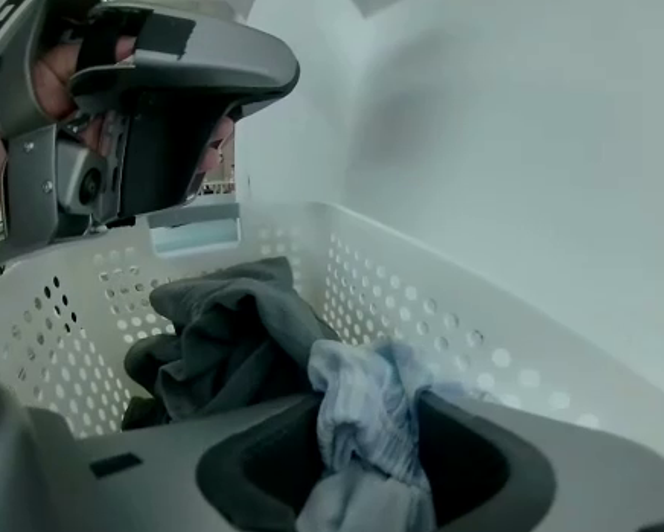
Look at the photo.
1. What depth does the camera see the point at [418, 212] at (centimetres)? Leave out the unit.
31.0
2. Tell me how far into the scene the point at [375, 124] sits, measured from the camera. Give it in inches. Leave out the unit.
14.2
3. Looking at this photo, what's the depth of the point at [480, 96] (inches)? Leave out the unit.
7.6
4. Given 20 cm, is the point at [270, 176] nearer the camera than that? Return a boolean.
False
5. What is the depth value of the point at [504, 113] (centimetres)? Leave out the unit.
17.5
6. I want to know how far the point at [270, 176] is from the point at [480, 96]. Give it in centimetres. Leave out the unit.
34.8
